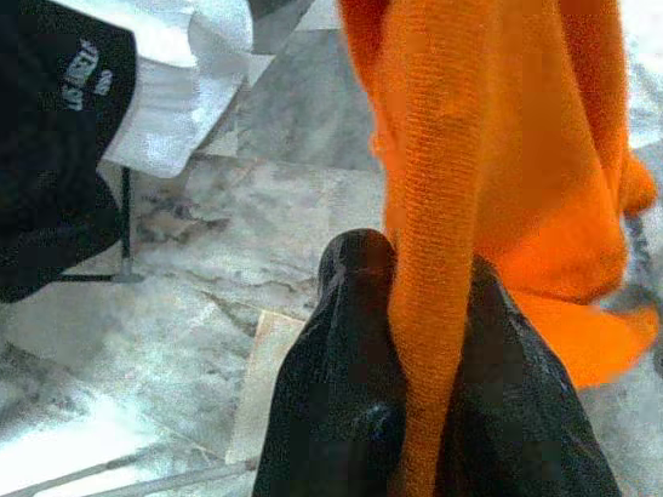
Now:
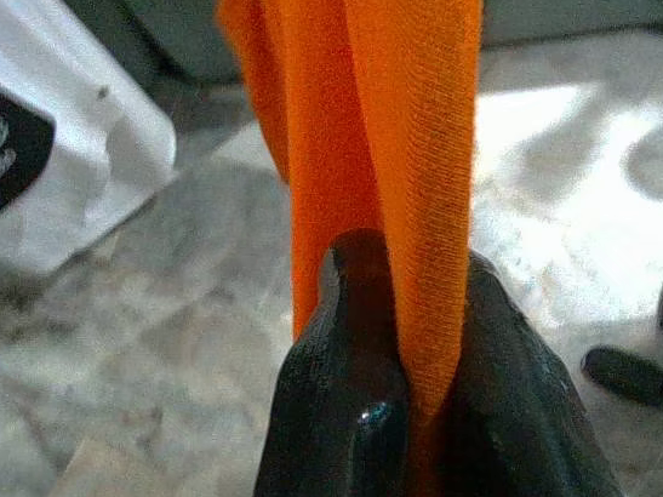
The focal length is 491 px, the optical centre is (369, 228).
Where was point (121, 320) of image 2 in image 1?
[262, 209]
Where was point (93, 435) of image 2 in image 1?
[269, 308]
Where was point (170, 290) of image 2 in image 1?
[295, 173]
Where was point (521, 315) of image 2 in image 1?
on the gripper
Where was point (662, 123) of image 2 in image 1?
out of view
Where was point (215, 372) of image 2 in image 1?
hidden
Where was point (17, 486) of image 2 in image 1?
[226, 352]
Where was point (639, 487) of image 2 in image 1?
out of view
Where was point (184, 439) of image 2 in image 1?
hidden
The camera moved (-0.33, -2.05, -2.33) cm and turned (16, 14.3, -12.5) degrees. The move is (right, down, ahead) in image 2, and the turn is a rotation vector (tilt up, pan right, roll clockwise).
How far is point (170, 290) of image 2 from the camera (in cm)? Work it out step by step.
In image 1: (295, 173)
Lens distortion: small
Without the rotation = (295, 173) rotated by (-16, -14.3, 12.5) degrees = (161, 282)
Parallax in x = 161 - 170 = -9 px, too small to triangulate
Depth by eye ~ 90.1 cm
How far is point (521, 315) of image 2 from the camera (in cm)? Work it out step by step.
In image 1: it moves with the camera, so can't triangulate
Depth by eye ~ 6.5 cm
